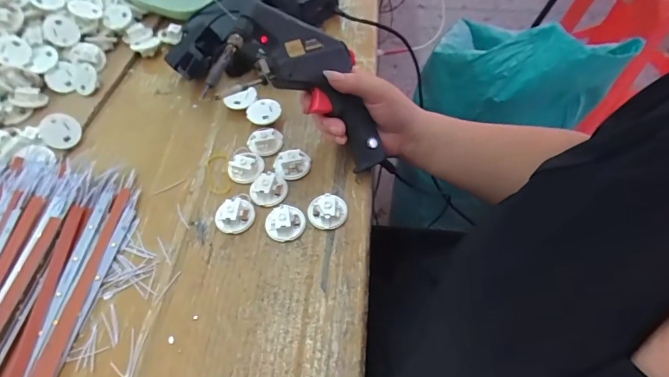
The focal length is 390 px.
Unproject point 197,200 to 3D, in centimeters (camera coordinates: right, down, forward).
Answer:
(-14.3, 1.3, 41.3)

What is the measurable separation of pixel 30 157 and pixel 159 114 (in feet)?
0.46

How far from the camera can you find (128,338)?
13.38 inches

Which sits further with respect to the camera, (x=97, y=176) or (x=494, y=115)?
(x=494, y=115)

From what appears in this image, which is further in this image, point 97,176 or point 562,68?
point 562,68

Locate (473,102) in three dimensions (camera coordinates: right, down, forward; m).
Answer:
(0.263, -0.164, 0.748)

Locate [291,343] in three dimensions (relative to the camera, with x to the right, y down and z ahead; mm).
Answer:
(-36, 130, 332)

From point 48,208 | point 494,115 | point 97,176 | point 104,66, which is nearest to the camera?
point 48,208

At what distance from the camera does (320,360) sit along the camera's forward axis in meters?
0.32

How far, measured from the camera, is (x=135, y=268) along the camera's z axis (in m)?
0.37

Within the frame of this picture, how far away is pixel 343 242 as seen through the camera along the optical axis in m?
0.38

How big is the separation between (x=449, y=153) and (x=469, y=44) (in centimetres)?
56.4

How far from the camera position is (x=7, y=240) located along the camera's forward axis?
356mm

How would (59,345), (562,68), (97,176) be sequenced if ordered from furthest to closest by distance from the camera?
(562,68)
(97,176)
(59,345)

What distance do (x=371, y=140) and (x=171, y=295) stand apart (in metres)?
0.24

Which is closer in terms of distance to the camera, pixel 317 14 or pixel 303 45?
pixel 303 45

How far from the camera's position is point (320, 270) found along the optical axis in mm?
367

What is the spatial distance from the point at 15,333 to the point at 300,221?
0.842ft

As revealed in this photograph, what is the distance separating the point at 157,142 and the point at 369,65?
28.1cm

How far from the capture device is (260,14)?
0.35 m

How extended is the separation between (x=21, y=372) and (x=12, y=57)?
371 mm

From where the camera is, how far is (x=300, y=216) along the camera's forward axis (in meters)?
0.39

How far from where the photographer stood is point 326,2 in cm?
55.0
